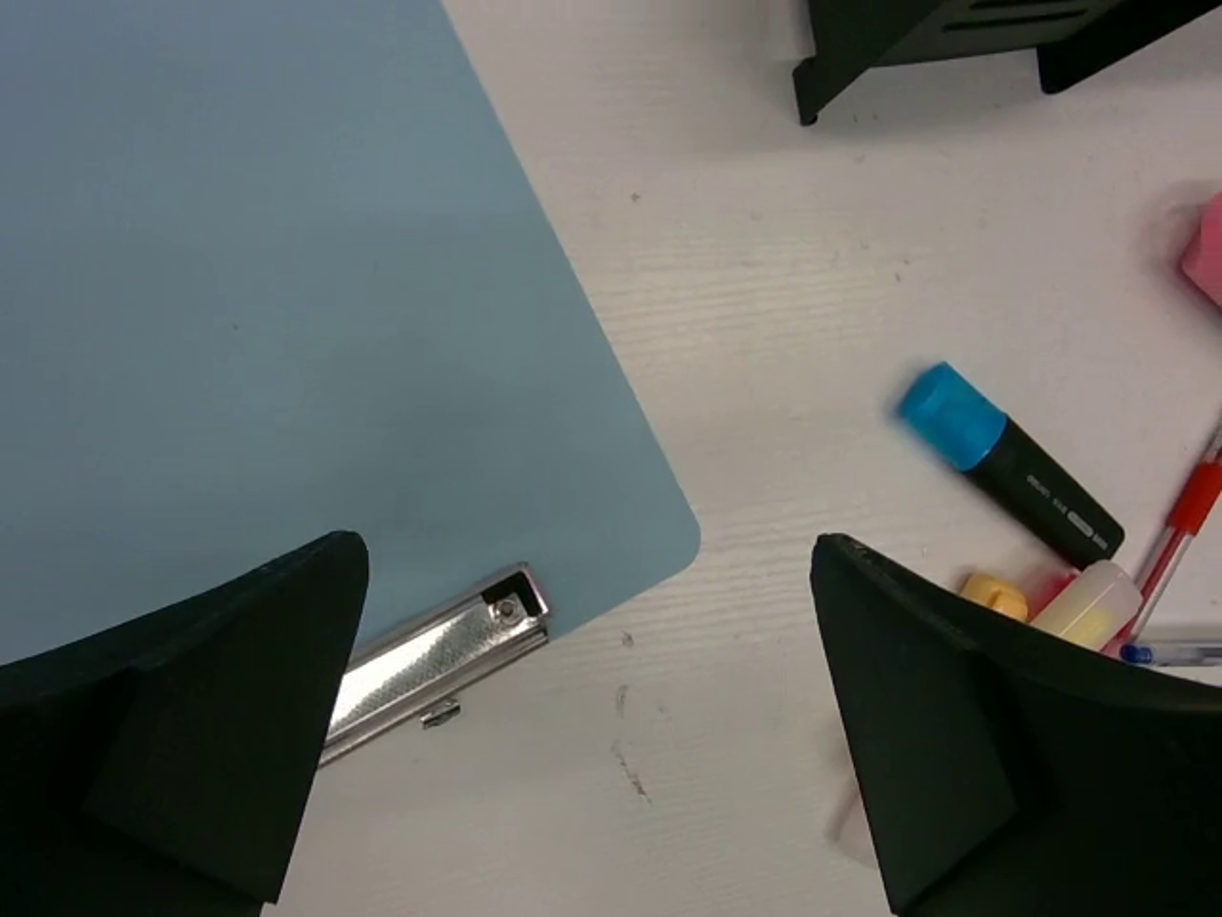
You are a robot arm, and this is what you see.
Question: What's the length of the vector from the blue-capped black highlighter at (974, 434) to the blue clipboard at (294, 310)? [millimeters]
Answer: about 234 millimetres

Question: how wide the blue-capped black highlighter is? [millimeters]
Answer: about 24 millimetres

